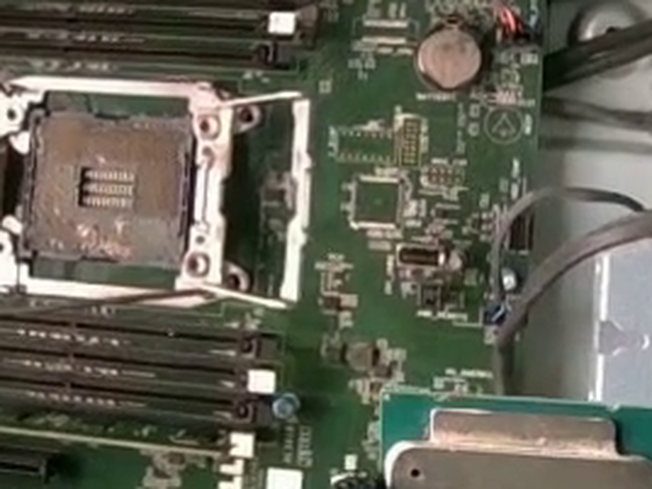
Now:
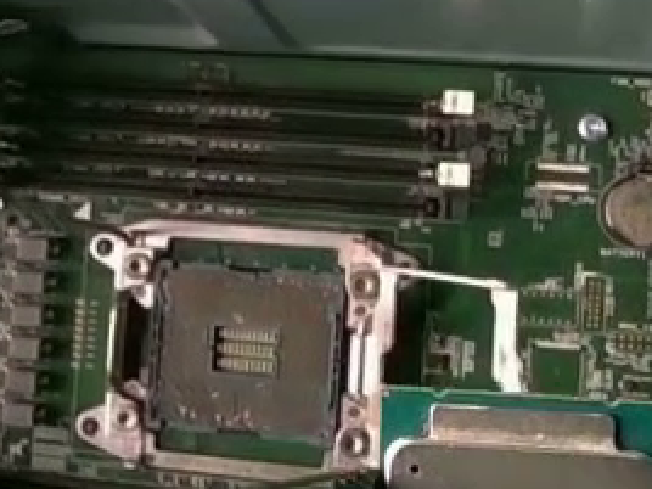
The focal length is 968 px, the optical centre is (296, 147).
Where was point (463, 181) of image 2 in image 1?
[288, 28]
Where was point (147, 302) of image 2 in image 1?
[22, 148]
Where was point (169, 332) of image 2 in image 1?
[41, 173]
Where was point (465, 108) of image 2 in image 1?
out of view
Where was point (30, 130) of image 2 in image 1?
out of view
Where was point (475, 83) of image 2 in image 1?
out of view
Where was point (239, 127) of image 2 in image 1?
out of view
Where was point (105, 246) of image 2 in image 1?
out of view
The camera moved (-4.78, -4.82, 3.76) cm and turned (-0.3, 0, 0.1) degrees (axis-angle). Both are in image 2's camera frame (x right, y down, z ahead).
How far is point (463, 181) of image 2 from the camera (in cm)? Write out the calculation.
Match in image 1: (288, 28)
Lens distortion: small
Corrected for the turn = (288, 28) rotated by (0.3, 0, -0.1) degrees = (288, 23)
Disparity in x = 288 - 463 = -175 px
Pixels from centre = 288 - 296 = -8 px
Depth = (focal length * move right - pixels from centre * move ahead) / disparity = (968 * (-4.78) - (-8) * 3.76) / (-175) = (-4627.04 - (-30.08)) / (-175) = -4596.96 / (-175) = 26.3 cm
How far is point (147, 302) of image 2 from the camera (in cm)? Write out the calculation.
Match in image 1: (22, 148)
Lens distortion: small
Corrected for the turn = (22, 148) rotated by (0.3, 0, -0.1) degrees = (22, 143)
Disparity in y = 143 - 302 = -159 px
Pixels from centre = 143 - 147 = -4 px
Depth = (focal length * move down - pixels from centre * move ahead) / disparity = (968 * (-4.82) - (-4) * 3.76) / (-159) = (-4665.76 - (-15.04)) / (-159) = -4650.72 / (-159) = 29.2 cm
